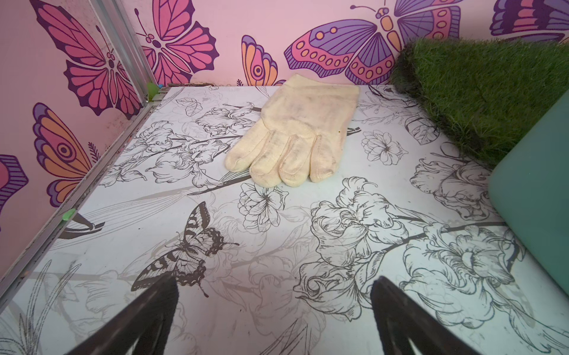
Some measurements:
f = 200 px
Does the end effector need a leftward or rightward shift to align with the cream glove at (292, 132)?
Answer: Right.
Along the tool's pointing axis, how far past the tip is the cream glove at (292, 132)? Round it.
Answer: ~21 cm.
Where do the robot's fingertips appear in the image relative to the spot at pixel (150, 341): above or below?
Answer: Above.
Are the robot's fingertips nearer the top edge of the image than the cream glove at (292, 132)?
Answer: No.
